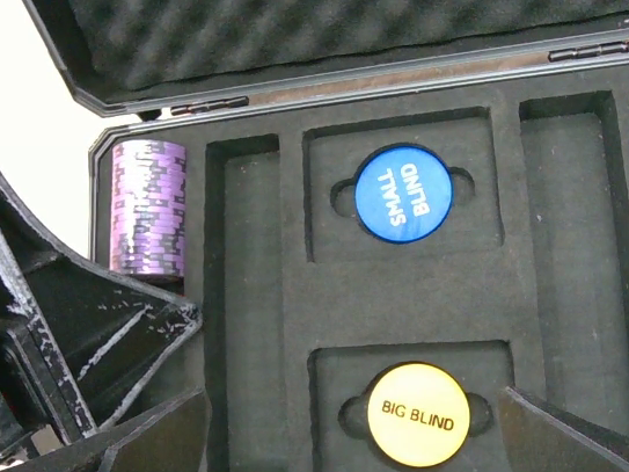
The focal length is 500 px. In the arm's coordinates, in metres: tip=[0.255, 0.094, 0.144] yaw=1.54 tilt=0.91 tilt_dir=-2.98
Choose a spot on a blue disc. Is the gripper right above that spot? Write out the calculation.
Blue disc: pixel (404, 191)
Spot straight below the gripper: (403, 379)
Gap right in the image ~ 0.003 m
Gap up in the image ~ 0.091 m
Image right, in the arm's axes = (cos(yaw), sin(yaw)) = (cos(1.54), sin(1.54)) = (0.031, 1.000)
Image up, in the arm's axes = (-sin(yaw), cos(yaw)) = (-1.000, 0.031)
Move = gap right * image right + gap up * image up = 0.003 * (0.031, 1.000) + 0.091 * (-1.000, 0.031) = (-0.091, 0.006) m
Target = tip + move = (0.255, 0.094) + (-0.091, 0.006) = (0.164, 0.100) m
Distance to move = sqrt((-0.091)**2 + 0.006**2) = 0.091 m
Lined up (within 0.02 m)? 0.091 >= 0.02, so no
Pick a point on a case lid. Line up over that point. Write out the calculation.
Case lid: pixel (155, 49)
Spot straight below the gripper: (403, 379)
Gap right in the image ~ -0.121 m
Gap up in the image ~ 0.168 m
Image right, in the arm's axes = (cos(yaw), sin(yaw)) = (cos(1.54), sin(1.54)) = (0.031, 1.000)
Image up, in the arm's axes = (-sin(yaw), cos(yaw)) = (-1.000, 0.031)
Move = gap right * image right + gap up * image up = -0.121 * (0.031, 1.000) + 0.168 * (-1.000, 0.031) = (-0.172, -0.116) m
Target = tip + move = (0.255, 0.094) + (-0.172, -0.116) = (0.083, -0.022) m
Distance to move = sqrt((-0.172)**2 + (-0.116)**2) = 0.207 m
Lined up to begin with (within 0.02 m)? 0.207 >= 0.02, so no
